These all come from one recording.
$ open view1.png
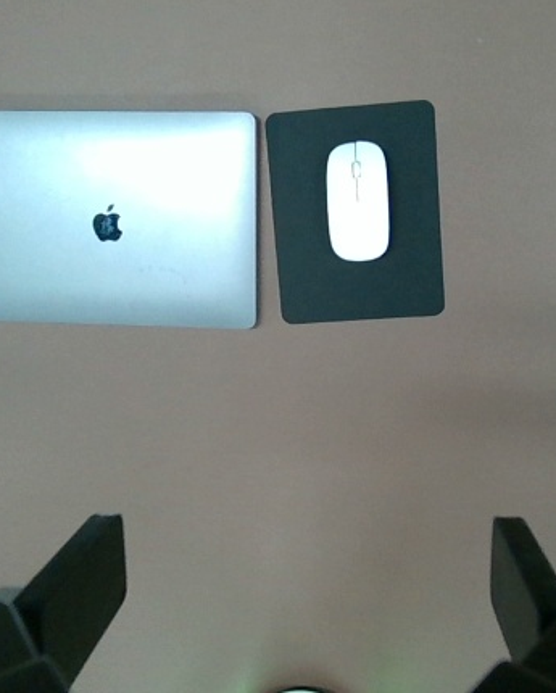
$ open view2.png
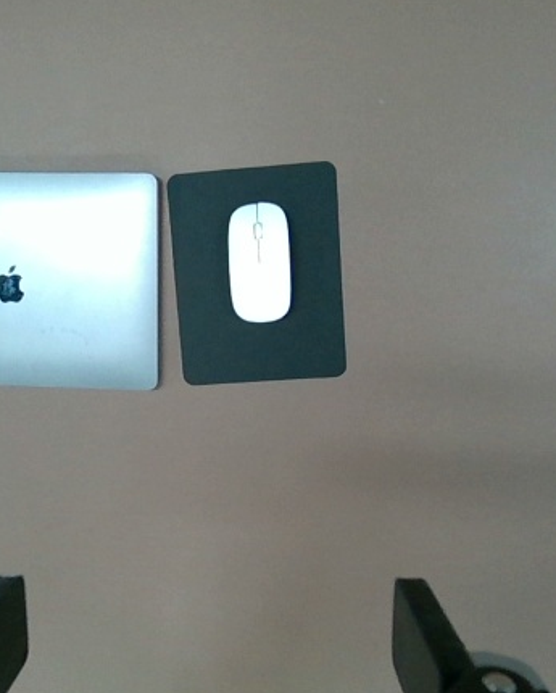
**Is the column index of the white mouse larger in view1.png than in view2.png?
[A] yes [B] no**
A

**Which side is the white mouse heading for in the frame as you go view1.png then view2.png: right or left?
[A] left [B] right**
A

